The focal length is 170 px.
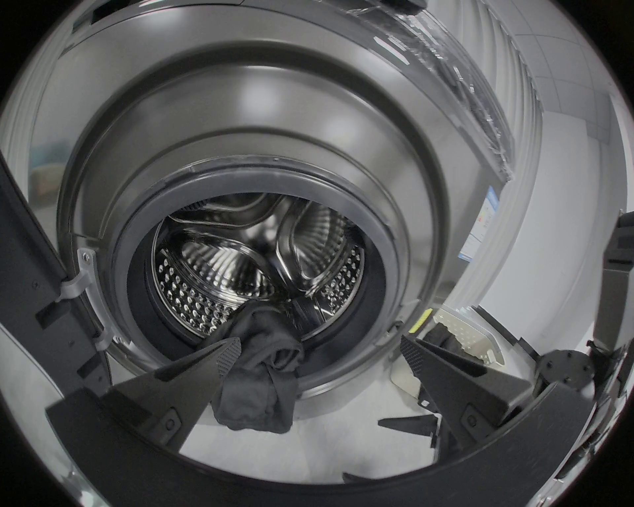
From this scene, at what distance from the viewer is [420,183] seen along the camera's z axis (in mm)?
132

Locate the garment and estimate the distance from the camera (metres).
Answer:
(261, 376), 0.233 metres

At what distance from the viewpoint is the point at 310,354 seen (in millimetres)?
284

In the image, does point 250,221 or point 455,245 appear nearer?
point 455,245

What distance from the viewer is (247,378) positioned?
0.223 meters

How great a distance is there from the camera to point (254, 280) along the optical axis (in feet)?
1.570

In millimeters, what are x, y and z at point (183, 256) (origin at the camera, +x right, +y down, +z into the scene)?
(-352, 10, 385)

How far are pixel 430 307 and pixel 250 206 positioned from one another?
1.328 ft

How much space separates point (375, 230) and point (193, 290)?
47.0 centimetres

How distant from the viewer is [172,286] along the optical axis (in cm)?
33.6

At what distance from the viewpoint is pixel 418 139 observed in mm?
107

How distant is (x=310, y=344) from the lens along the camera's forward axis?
30.0 centimetres

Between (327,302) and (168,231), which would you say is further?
(327,302)

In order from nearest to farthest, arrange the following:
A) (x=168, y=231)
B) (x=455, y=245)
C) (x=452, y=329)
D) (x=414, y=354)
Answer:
(x=414, y=354), (x=455, y=245), (x=168, y=231), (x=452, y=329)

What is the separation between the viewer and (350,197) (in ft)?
0.391

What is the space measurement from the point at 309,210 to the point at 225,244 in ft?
0.757

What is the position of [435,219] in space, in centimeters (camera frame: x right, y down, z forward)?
(12.6, -3.5, 15.8)

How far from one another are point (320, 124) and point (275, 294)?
49.2cm
